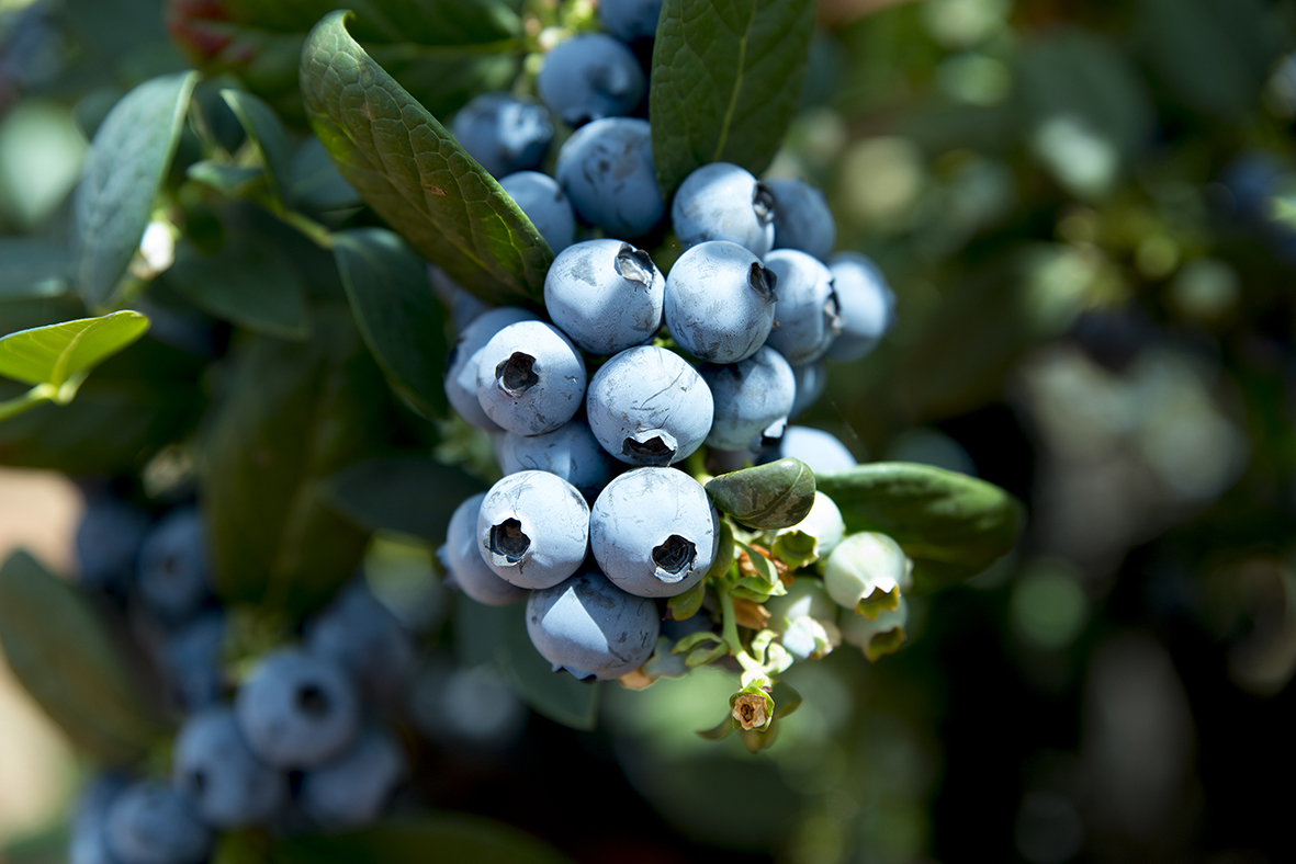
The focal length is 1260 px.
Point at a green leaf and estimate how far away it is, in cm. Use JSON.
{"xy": [291, 464], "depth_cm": 20.4}
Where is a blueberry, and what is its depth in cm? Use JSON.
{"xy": [592, 627], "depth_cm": 13.9}
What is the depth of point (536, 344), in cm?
14.0
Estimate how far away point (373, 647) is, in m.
0.219
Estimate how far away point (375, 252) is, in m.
0.171
